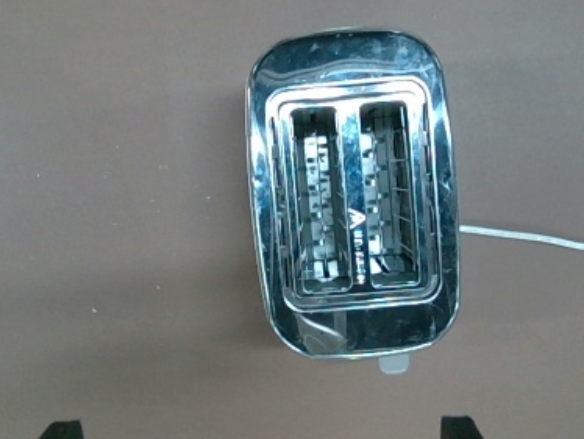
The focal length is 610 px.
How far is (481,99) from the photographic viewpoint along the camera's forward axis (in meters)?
0.622

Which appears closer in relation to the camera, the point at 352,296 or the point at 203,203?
the point at 352,296

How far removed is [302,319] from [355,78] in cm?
18.5

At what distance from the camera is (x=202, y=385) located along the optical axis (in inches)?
25.74

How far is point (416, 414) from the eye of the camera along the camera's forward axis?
25.59 inches

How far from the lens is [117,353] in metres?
0.653

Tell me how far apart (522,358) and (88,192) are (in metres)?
0.493

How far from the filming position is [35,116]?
2.083 ft

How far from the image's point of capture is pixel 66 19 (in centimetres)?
62.6

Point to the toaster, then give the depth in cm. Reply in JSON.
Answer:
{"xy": [353, 207], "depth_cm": 45.6}

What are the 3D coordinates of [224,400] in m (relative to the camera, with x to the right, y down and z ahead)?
(-0.073, 0.195, 0.655)

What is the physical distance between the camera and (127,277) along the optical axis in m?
0.646

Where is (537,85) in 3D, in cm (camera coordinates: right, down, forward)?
(25.6, -14.0, 61.9)

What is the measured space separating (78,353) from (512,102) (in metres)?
0.531

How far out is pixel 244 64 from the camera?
0.626 metres

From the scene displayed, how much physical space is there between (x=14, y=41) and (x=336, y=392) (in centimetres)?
50.2

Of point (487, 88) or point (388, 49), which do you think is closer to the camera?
point (388, 49)
